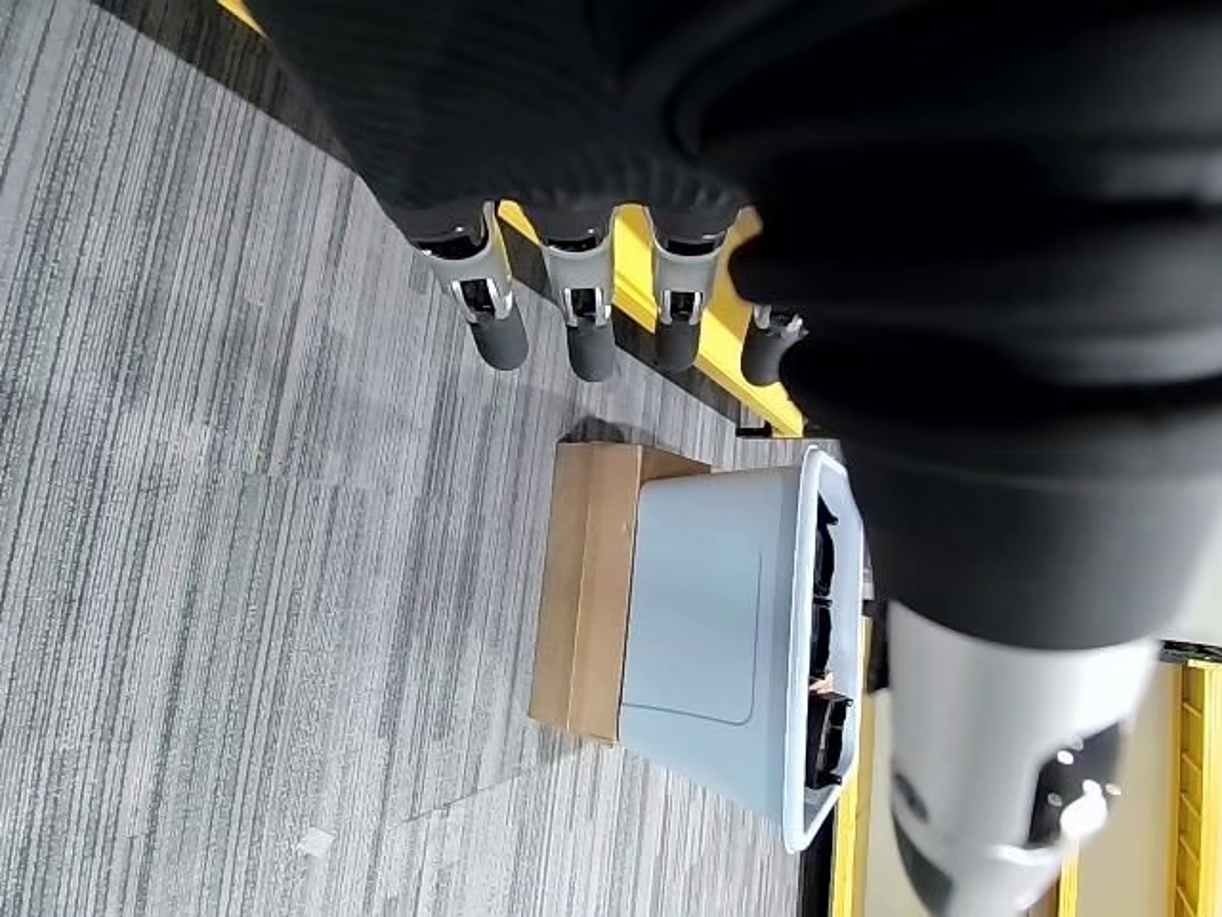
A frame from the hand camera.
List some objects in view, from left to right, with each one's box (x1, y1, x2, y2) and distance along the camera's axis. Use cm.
1. black plastic part: [470, 308, 529, 371]; 16.8 cm
2. brown cardboard box: [529, 443, 710, 743]; 92.9 cm
3. black plastic part: [567, 321, 617, 382]; 18.6 cm
4. light blue plastic bin: [619, 447, 863, 852]; 81.3 cm
5. black plastic part: [655, 321, 701, 373]; 18.3 cm
6. black plastic part: [741, 321, 796, 386]; 17.1 cm

